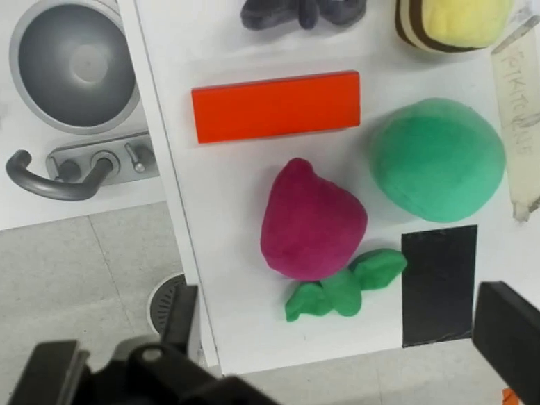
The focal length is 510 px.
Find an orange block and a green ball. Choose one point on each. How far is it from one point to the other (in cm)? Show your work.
Orange block: pixel (276, 107), depth ≈ 28.0 cm
Green ball: pixel (439, 160), depth ≈ 25.2 cm
Offset across the image ≈ 8.6 cm
Depth offset = 28.0 - 25.2 = 2.8 cm
Straight-line distance = √(offset across the image² + depth offset²) = √(8.6² + 2.8²) = 9.0 cm
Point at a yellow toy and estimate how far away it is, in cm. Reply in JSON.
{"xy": [463, 21], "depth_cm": 23.7}
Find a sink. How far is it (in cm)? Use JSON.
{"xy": [71, 77], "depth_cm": 66.0}
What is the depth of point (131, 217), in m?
1.172
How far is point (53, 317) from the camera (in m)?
1.280
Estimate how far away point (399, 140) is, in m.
0.260
